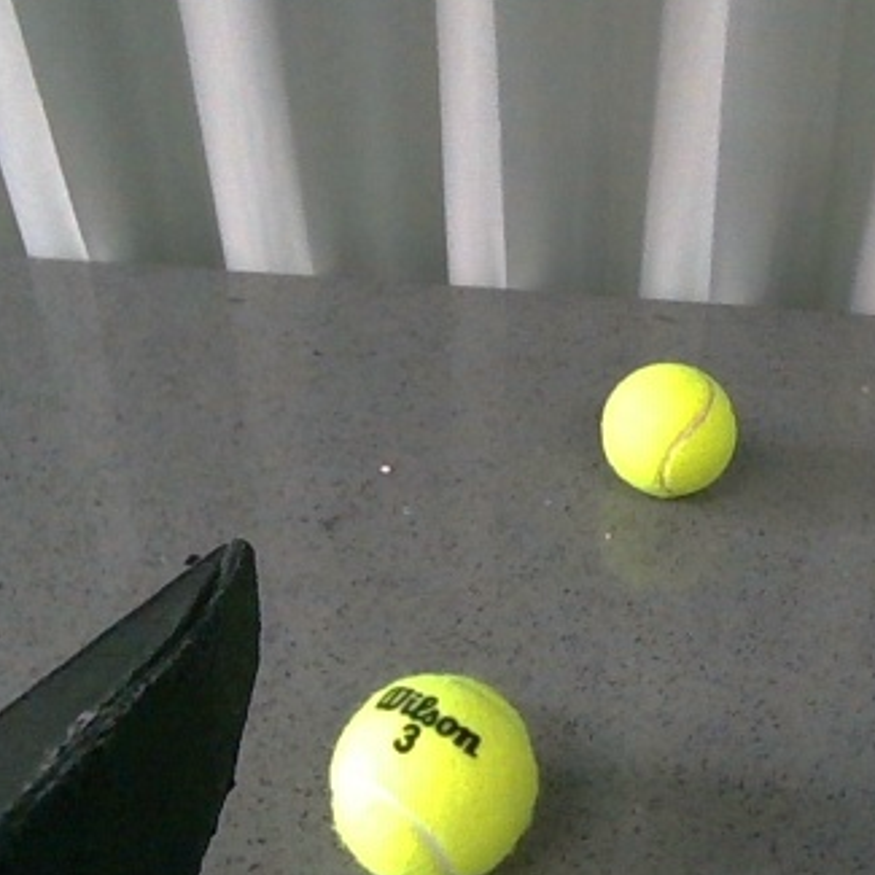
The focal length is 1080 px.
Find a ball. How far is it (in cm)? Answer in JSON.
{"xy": [432, 784], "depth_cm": 32.7}
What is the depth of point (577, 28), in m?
0.650
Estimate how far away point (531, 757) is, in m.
0.356
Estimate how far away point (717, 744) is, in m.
0.413
